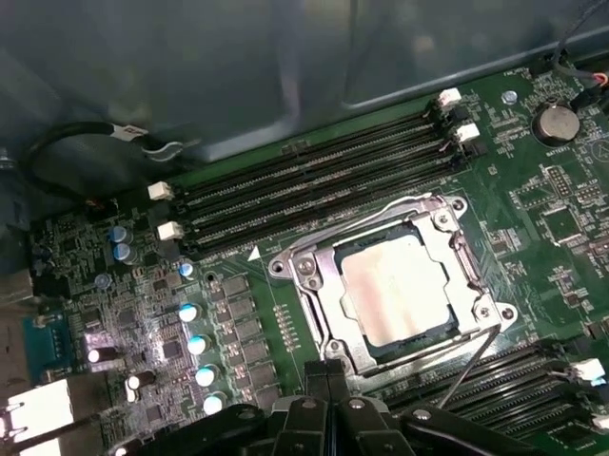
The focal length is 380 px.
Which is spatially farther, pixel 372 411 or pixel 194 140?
pixel 194 140

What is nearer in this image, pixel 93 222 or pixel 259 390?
pixel 259 390

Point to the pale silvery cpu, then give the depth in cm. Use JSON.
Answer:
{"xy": [392, 288], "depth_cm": 17.0}

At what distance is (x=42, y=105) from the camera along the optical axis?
4.98 inches

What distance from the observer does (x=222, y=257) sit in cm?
18.3

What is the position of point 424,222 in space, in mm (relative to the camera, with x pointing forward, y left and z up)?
(180, -58, 4)

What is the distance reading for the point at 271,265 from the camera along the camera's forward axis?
18.0 cm

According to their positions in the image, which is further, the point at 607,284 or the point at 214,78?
the point at 607,284

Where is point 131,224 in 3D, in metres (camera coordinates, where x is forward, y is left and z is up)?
(0.187, 0.085, 0.004)

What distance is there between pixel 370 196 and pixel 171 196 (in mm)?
96

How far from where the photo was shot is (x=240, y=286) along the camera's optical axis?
6.80 inches

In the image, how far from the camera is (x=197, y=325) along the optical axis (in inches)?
6.86

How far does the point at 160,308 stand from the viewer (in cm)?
17.7

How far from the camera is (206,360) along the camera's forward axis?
0.171m

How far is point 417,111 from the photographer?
19.9 cm

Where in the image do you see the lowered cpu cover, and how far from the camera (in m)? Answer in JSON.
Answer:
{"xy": [328, 290], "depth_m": 0.173}

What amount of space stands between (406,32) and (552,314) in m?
0.143

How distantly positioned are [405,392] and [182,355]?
102 millimetres

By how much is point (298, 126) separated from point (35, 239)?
143 mm
